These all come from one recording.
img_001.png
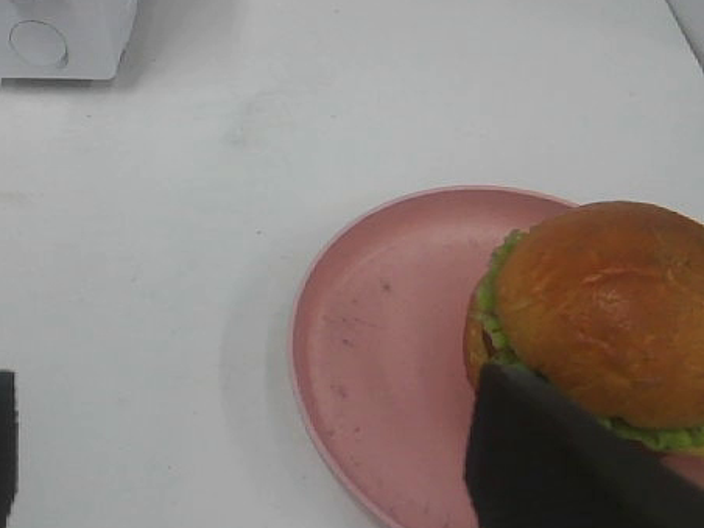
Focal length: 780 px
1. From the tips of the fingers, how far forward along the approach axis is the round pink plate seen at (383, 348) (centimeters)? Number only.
24.2
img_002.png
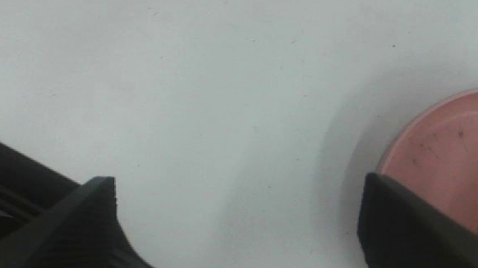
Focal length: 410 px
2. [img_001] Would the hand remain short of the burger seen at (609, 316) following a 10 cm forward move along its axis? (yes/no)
yes
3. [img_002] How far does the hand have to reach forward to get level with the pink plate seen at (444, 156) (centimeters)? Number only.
15.8
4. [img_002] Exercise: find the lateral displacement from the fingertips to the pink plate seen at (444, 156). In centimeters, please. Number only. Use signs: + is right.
+15.1
